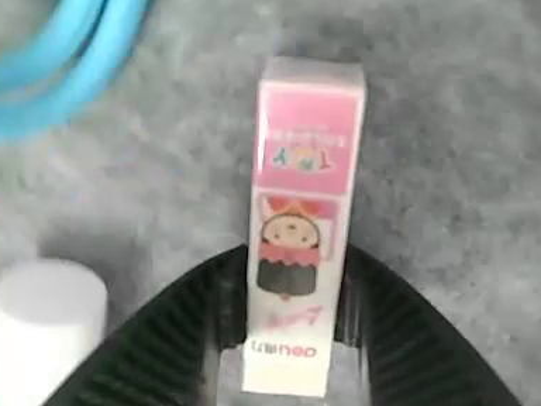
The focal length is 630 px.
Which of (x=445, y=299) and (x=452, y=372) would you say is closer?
(x=452, y=372)

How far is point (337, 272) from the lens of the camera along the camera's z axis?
113mm

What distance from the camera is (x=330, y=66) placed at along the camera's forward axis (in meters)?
0.103

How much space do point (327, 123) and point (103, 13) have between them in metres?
0.041

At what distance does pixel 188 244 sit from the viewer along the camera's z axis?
0.126m

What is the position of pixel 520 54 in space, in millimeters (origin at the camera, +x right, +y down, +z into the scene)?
(41, -24, 100)

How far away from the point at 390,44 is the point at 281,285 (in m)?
0.047

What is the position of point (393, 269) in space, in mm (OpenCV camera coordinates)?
(24, 13, 122)

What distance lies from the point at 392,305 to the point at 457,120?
0.112ft

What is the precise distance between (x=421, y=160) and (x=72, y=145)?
6.3 cm

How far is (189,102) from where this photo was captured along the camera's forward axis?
11.2cm

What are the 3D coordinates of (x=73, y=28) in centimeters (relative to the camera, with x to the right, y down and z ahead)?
(-3.1, -2.8, 10.4)

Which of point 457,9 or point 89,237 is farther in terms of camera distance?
point 89,237

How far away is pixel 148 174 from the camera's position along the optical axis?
119 millimetres

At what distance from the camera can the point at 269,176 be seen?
10.3 centimetres

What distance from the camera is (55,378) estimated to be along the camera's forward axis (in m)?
0.124

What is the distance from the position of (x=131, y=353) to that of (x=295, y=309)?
3.1 cm

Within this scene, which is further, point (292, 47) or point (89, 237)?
point (89, 237)

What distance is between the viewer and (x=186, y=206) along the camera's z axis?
4.79 inches

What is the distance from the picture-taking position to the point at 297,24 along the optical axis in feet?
0.338

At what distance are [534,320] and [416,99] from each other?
0.052 m
